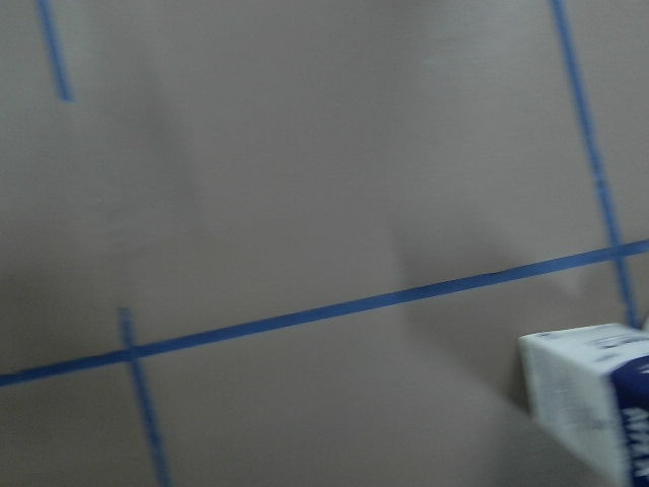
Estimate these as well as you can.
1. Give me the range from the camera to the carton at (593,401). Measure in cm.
31.1 cm
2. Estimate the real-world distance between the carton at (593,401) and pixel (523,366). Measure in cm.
7.8 cm
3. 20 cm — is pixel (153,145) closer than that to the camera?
no
